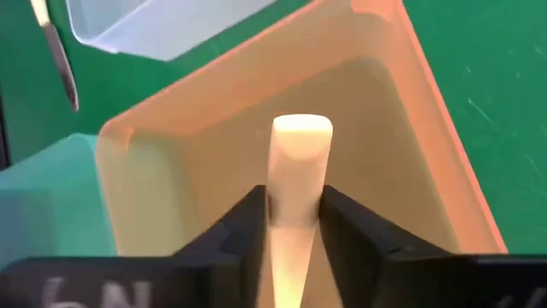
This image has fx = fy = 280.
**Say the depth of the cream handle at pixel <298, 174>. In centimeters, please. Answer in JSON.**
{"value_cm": 9.1}

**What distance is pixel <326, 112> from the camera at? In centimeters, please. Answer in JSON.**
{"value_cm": 18.2}

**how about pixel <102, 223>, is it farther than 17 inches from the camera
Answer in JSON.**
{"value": false}

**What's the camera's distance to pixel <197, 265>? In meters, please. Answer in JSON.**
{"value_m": 0.034}

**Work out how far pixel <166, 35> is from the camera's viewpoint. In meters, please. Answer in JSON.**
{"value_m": 0.209}

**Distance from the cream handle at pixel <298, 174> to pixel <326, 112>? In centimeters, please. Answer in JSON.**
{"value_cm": 10.0}

